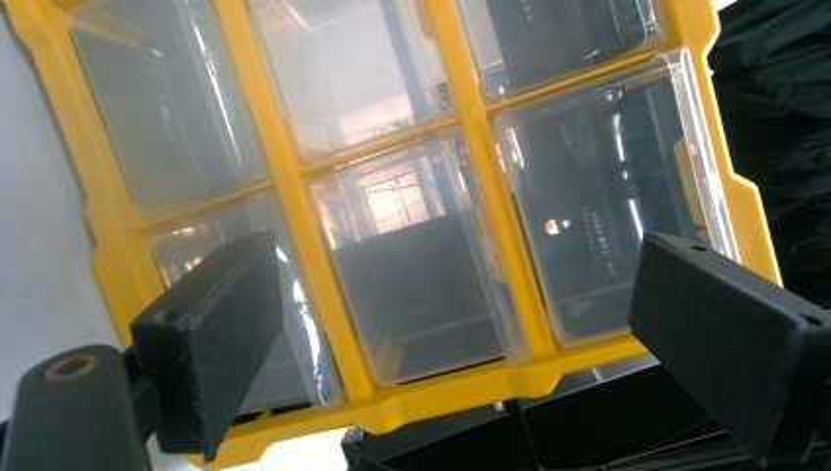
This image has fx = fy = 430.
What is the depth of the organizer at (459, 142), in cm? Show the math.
Physical span ≈ 29.9 cm
Opposite edges: (96, 239), (711, 96)
Apparent span = √((711 − 96)² + (239 − 96)²) = 631 px
Distance from the camera = focal length × physical span ÷ apparent span = 430 × 29.9 ÷ 631 = 20.4 cm
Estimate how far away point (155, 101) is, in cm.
21.8
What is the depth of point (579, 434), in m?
1.26
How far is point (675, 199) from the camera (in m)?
0.19
